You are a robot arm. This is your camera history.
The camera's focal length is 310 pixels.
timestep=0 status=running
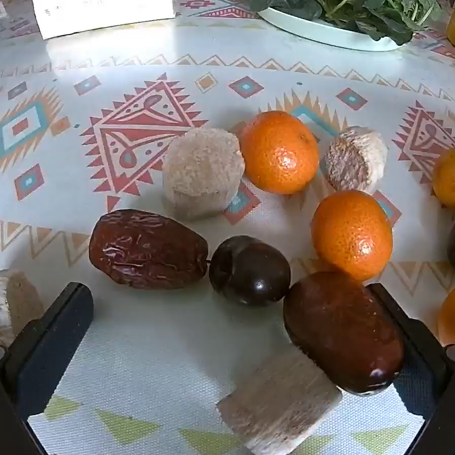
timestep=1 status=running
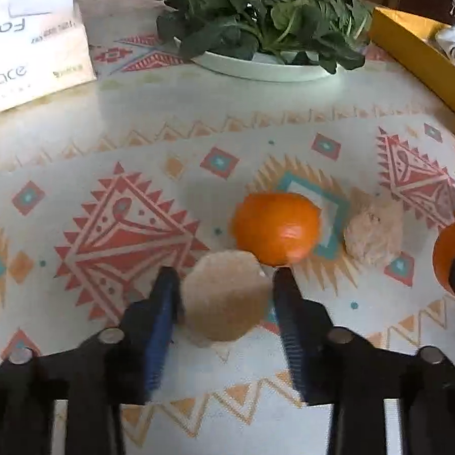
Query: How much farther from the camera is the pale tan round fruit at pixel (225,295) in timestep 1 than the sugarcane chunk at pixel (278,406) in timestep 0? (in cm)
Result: 3.5 cm
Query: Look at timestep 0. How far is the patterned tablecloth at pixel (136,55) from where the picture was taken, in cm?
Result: 22.1 cm
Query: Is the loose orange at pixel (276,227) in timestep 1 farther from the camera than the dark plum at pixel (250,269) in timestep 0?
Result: Yep
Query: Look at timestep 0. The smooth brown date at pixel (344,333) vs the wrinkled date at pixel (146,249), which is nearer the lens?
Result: The smooth brown date
